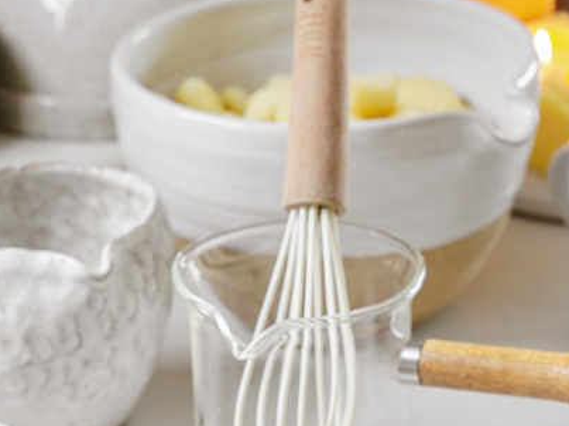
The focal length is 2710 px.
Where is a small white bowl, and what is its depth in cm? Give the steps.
Position in the image: (386, 157)
Edge pixels: (115, 95), (531, 140)
Apparent span = √((531 − 115)² + (140 − 95)²) = 418 px
Physical span ≈ 20.3 cm
Distance from the camera = focal length × physical span / apparent span = 2710 × 20.3 / 418 = 131.6 cm
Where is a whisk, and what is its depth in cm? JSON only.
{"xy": [309, 256], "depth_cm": 117.9}
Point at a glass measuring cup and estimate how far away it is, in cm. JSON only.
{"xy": [247, 354], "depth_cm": 113.2}
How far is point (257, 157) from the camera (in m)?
1.274
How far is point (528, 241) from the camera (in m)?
1.461
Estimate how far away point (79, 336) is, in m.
1.214
